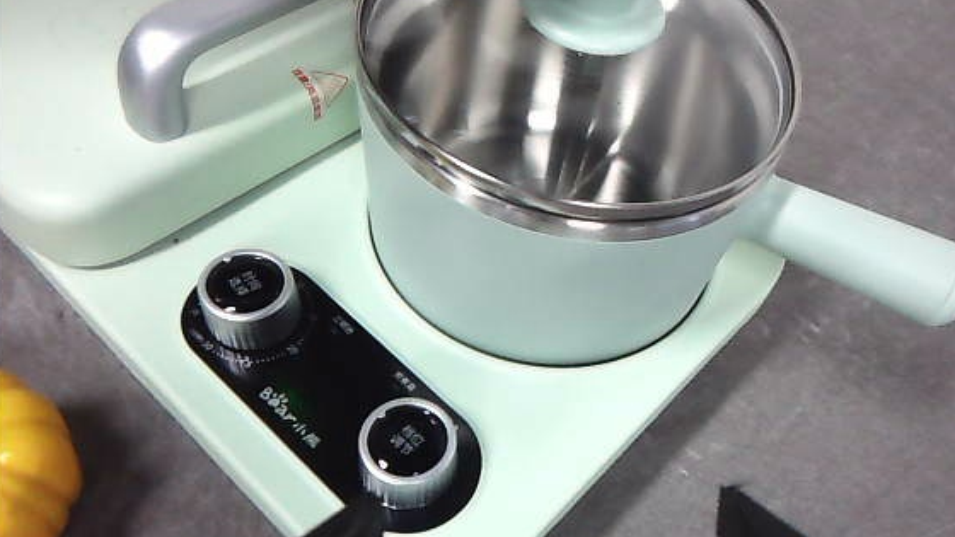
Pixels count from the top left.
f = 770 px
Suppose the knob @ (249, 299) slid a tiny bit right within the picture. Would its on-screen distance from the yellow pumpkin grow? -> Yes.
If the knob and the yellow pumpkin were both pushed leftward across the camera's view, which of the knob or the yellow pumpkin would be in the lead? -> The yellow pumpkin.
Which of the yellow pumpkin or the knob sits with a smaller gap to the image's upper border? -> The knob.
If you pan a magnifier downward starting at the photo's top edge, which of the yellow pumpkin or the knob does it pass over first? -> The knob.
